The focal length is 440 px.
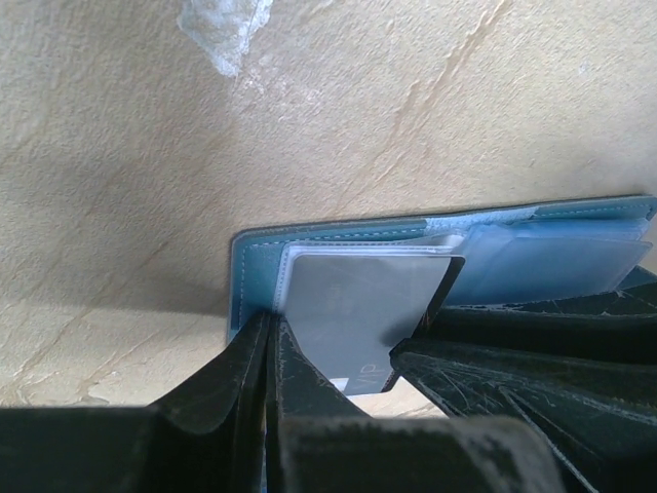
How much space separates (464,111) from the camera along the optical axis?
113 millimetres

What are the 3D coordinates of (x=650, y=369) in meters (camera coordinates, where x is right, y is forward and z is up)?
(0.092, 0.133, -0.035)

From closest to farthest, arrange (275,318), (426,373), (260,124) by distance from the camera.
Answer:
(260,124), (275,318), (426,373)

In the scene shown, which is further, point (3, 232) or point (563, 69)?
point (563, 69)

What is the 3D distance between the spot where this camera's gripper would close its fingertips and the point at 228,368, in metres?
0.053

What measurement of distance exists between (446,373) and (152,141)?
0.395ft

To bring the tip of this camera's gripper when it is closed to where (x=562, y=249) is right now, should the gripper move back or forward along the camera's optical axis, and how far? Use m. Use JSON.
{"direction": "forward", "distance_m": 0.020}

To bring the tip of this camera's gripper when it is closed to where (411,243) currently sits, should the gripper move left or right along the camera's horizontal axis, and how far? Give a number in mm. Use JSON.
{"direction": "right", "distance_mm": 46}

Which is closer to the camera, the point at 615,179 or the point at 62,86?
the point at 62,86

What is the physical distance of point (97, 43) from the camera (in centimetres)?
7.4

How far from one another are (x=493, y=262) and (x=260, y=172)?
97 mm

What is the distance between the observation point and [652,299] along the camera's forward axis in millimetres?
152

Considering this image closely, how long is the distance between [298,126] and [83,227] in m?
0.056

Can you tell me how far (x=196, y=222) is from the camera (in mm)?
110

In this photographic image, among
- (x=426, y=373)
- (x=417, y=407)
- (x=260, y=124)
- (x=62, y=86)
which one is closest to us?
(x=62, y=86)

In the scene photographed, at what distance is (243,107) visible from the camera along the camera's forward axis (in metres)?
0.092

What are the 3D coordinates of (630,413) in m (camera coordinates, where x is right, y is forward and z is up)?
(0.082, 0.126, -0.046)

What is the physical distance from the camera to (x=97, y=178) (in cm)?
9.2

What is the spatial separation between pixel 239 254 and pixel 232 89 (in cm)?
4.9

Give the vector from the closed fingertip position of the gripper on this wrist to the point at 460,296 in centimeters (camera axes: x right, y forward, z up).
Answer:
(6.9, 2.4, 0.7)

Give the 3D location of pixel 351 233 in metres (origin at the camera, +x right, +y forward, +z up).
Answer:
(0.006, 0.131, 0.004)

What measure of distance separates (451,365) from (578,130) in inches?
3.23

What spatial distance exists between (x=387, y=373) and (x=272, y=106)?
13.1 centimetres

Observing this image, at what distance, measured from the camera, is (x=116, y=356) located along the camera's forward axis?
0.140 meters

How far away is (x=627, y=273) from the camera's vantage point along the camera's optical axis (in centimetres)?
19.1

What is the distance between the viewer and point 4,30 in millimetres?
67
